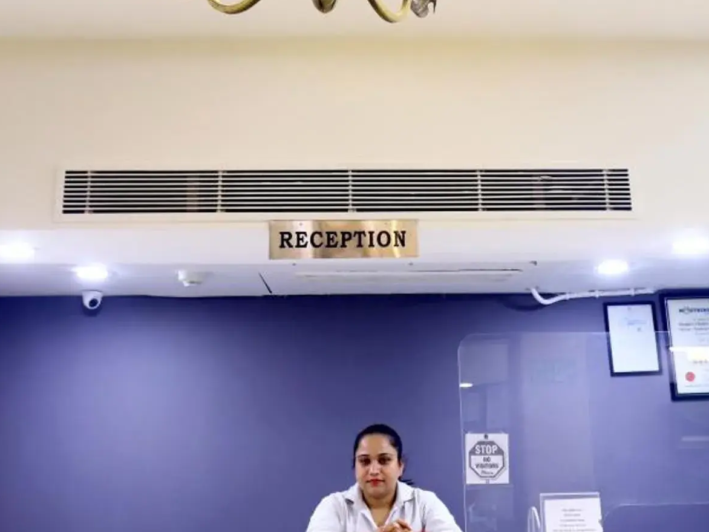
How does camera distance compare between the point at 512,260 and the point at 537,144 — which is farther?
the point at 512,260

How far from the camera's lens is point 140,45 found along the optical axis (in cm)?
272

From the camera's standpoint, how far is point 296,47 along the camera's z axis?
2.72 metres

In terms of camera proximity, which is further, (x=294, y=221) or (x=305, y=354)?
(x=305, y=354)

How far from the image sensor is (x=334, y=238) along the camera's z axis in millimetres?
2625

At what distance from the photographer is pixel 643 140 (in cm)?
270

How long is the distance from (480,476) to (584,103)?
1.34 metres

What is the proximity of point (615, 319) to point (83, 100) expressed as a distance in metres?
2.94

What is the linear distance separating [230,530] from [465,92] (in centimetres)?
280

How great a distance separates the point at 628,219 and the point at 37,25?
6.34 ft

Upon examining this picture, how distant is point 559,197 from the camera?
266cm

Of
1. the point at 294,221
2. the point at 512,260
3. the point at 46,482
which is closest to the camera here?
the point at 294,221

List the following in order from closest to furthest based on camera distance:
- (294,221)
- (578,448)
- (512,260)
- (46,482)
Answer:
(294,221) < (578,448) < (512,260) < (46,482)

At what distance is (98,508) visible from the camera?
177 inches

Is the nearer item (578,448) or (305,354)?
(578,448)

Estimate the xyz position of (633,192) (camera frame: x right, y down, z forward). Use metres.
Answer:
(0.88, -0.24, 2.67)

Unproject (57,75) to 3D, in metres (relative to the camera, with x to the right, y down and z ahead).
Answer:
(-0.95, -0.61, 2.70)

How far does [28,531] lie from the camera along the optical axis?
4.50m

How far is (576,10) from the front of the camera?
254 centimetres

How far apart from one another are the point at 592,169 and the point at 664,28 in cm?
52

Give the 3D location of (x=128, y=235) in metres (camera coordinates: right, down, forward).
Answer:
(-0.70, -0.10, 2.68)

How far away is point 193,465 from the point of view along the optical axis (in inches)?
179

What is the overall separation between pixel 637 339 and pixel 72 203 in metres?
2.14
